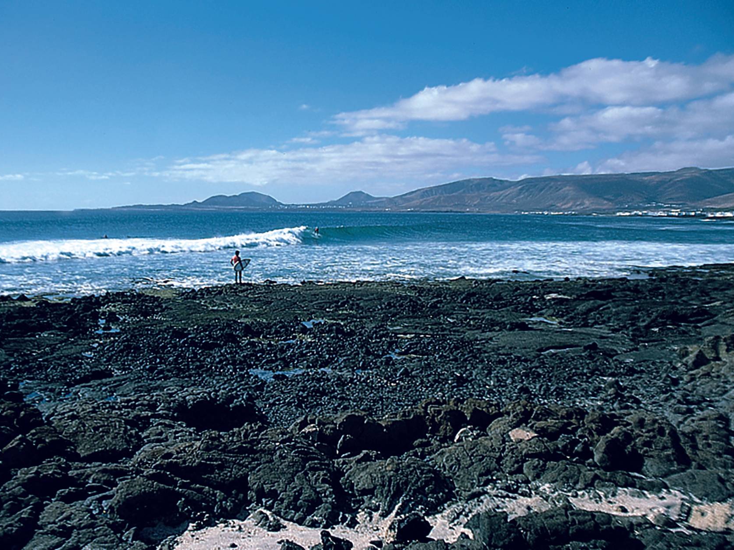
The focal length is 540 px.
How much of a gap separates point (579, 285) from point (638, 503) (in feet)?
52.7

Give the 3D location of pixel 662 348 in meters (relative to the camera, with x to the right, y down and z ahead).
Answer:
(6.60, 1.64, 12.39)

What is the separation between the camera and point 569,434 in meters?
6.81

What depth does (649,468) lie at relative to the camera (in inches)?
246

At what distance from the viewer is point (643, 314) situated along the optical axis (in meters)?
15.3

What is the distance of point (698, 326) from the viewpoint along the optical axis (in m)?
14.2

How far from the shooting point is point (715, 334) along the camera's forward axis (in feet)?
42.9

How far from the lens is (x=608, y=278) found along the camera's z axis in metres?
23.5

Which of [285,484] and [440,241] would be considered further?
[440,241]

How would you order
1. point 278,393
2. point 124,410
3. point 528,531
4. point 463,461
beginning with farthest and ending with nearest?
point 278,393, point 124,410, point 463,461, point 528,531

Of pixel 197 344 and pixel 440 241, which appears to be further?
pixel 440 241

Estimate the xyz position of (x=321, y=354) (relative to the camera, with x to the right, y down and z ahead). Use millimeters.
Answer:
(-988, 1707, 11604)

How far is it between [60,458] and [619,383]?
28.3 feet

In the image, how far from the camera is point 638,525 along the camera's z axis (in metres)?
5.12

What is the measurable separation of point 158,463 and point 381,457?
255 centimetres

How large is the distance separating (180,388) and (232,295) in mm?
9551

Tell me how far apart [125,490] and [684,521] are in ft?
17.8

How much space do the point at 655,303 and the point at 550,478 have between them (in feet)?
43.3

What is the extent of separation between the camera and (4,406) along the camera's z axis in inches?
278

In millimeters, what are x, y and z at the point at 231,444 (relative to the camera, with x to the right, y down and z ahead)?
(-1601, 2007, 6346)

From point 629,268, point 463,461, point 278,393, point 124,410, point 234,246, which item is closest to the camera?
point 463,461

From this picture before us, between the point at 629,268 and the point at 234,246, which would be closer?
the point at 629,268

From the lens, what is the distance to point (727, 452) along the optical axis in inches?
255
